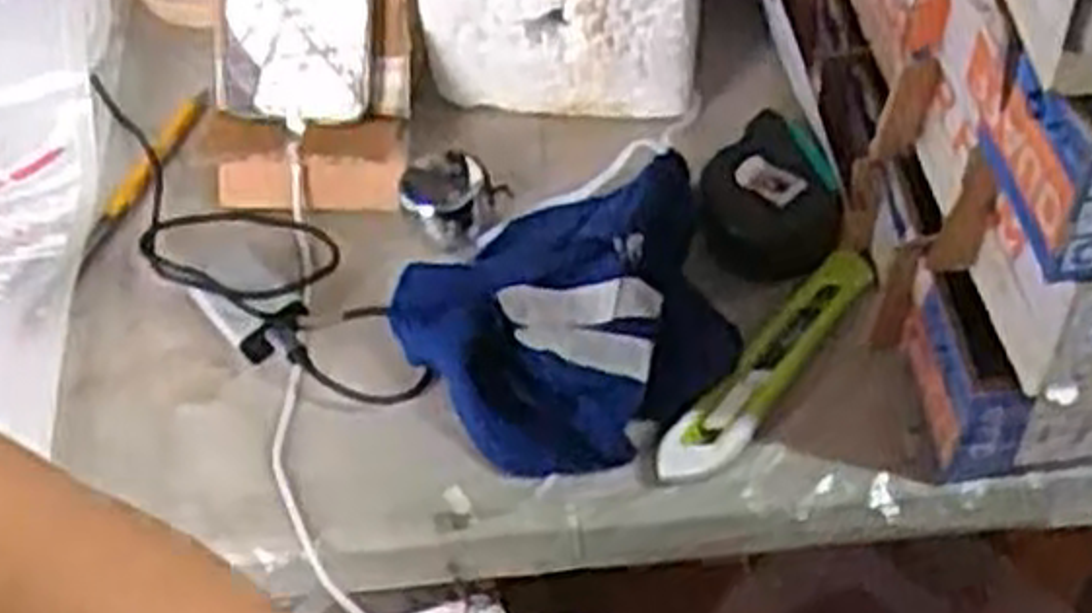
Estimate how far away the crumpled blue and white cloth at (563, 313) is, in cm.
68.3
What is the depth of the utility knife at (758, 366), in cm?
68.2
